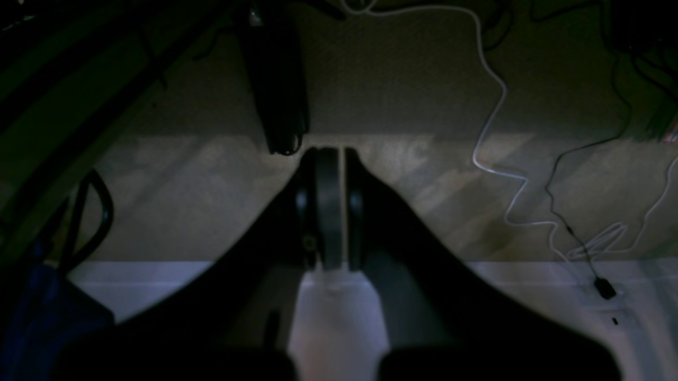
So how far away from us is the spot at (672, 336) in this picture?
The spot at (672, 336) has a depth from the camera of 1125 mm.
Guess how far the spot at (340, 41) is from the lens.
The depth at the spot at (340, 41) is 584 mm.
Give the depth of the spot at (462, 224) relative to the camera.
The spot at (462, 224) sits 1028 mm from the camera.
